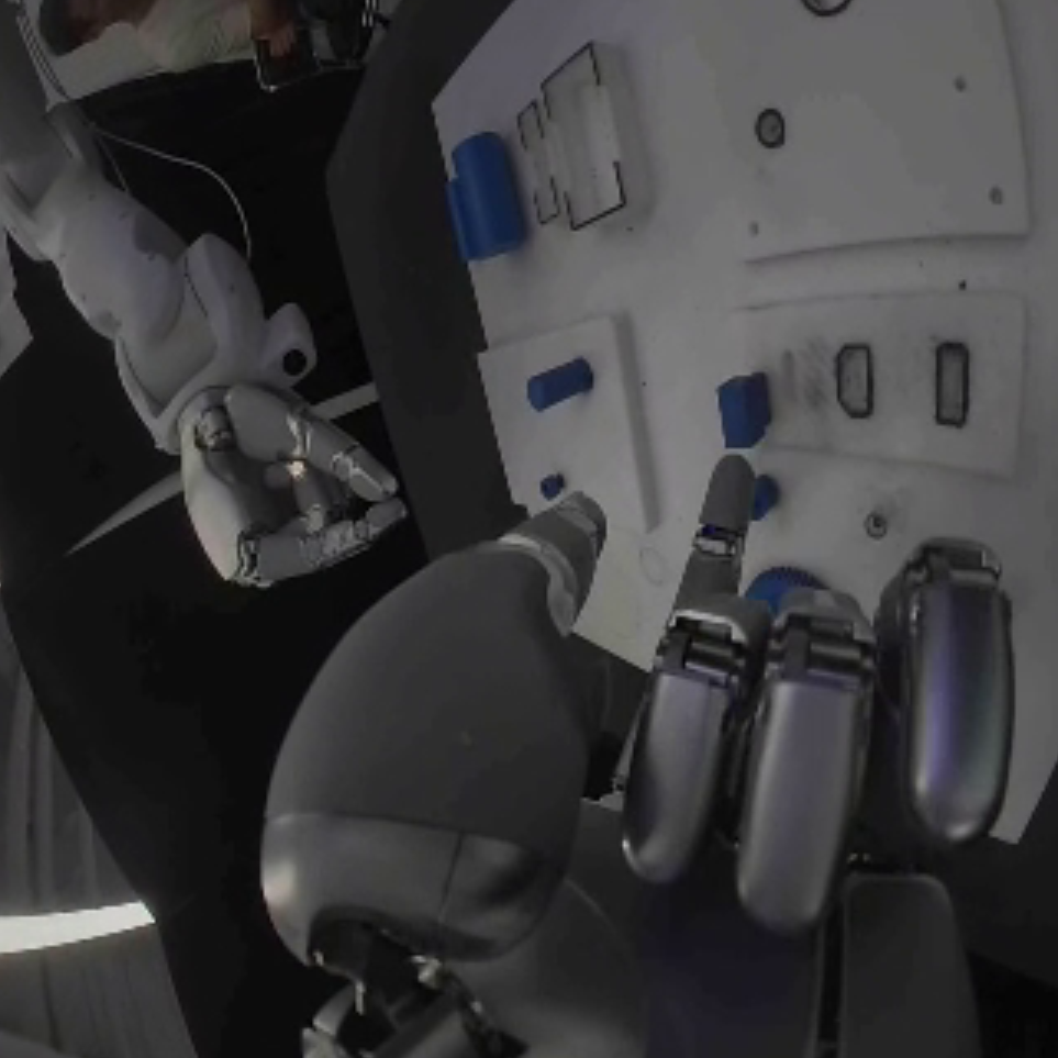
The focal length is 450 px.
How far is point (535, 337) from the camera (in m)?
0.259
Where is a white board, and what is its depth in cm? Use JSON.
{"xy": [795, 347], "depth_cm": 15.4}
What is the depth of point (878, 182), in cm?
10.7
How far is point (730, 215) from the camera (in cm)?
15.5
